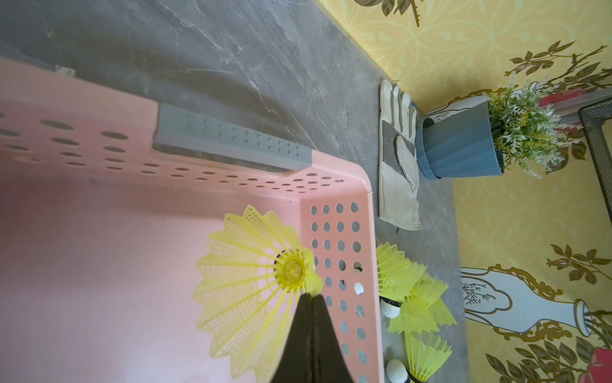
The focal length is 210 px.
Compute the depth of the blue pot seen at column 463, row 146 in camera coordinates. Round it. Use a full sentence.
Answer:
The camera sees the blue pot seen at column 463, row 146 at a depth of 39 centimeters.
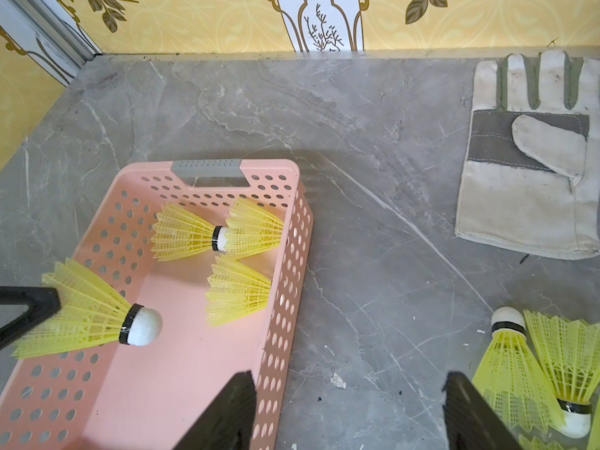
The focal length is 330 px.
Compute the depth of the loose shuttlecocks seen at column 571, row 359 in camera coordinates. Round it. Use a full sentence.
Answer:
The camera sees the loose shuttlecocks seen at column 571, row 359 at a depth of 22 centimeters.
